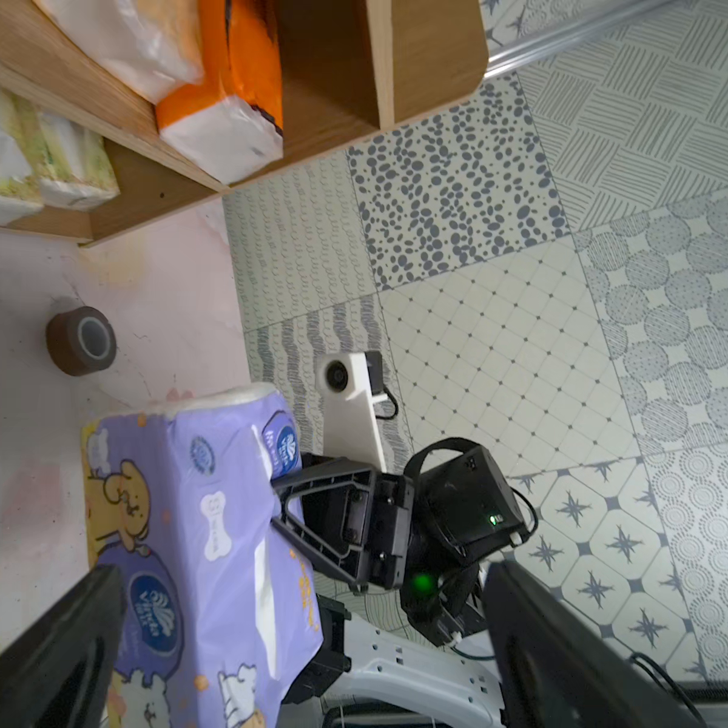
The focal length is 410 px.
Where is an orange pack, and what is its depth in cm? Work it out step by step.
Location: (221, 117)
Endpoints: (173, 91), (281, 91)
Apparent span = 281 - 173 = 108 px
True span ≈ 7.4 cm
Distance = focal length · true span / apparent span = 410 · 7.4 / 108 = 28.1 cm
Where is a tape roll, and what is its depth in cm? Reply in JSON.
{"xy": [79, 335], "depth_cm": 36.0}
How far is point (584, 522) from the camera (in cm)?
65.1
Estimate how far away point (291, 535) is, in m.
0.214
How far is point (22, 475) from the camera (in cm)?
31.0
